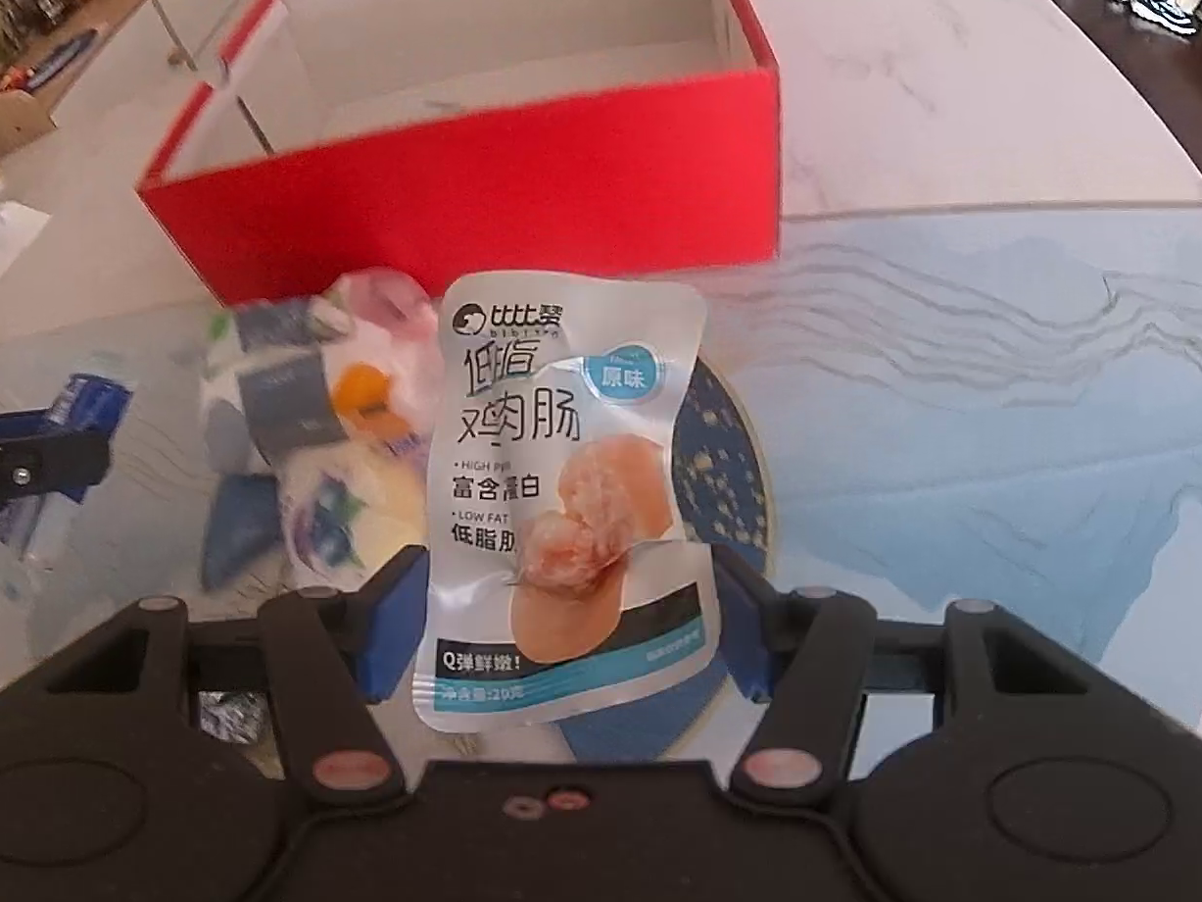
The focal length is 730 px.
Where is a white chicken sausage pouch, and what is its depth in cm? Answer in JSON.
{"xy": [572, 598], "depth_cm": 14.1}
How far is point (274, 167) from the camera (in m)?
0.275
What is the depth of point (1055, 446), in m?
0.254
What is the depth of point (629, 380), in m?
0.160
